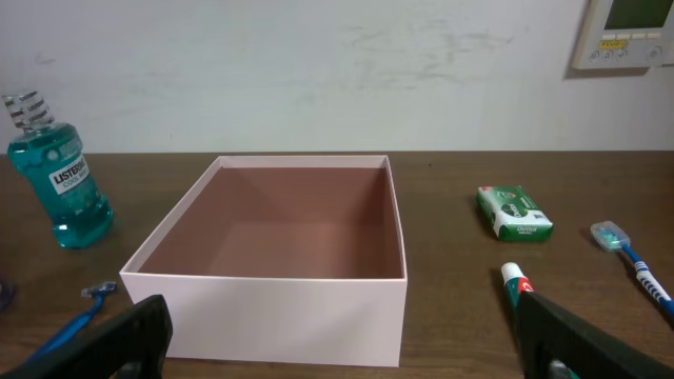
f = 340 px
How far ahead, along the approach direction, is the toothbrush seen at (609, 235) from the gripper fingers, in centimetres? 24.7
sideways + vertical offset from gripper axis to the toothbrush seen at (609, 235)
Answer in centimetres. right: 30.0; down: 13.0
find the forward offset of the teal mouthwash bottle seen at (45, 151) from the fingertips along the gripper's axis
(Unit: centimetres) 26.5
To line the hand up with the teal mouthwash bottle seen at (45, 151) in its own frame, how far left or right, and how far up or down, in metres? left: 0.304; down: 0.041
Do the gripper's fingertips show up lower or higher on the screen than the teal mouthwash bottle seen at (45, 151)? lower
